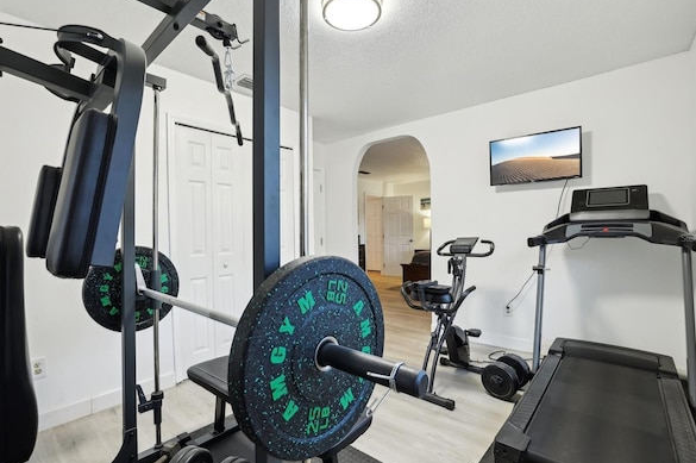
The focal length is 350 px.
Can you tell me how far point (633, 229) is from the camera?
2226mm

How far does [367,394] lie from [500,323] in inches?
119

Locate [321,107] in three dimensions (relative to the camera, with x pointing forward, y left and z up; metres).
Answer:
(3.58, 0.27, 1.26)

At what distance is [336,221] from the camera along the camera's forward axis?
499 cm

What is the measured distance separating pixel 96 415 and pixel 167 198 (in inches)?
59.8

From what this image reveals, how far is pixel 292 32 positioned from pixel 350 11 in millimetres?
502

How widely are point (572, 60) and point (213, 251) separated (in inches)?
126

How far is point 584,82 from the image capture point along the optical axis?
2987 millimetres

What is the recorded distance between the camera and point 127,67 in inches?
30.3

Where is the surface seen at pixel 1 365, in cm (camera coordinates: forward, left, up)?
(95, 97, -38)

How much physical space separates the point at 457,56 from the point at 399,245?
656 centimetres

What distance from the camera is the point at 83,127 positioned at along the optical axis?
0.71 meters

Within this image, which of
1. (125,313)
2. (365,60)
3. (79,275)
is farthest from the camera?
(365,60)

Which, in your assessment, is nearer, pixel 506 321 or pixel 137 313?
pixel 137 313

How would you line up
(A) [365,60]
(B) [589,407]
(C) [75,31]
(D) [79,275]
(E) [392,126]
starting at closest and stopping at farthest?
(D) [79,275]
(C) [75,31]
(B) [589,407]
(A) [365,60]
(E) [392,126]

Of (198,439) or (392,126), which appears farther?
(392,126)

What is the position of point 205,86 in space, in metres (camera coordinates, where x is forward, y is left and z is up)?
(2.93, 1.20, 1.21)

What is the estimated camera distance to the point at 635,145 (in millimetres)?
2785

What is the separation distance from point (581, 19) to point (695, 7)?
609mm

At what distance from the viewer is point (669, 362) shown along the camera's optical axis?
2359 mm

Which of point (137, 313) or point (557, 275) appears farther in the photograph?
point (557, 275)

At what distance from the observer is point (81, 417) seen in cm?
216

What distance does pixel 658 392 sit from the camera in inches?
80.7
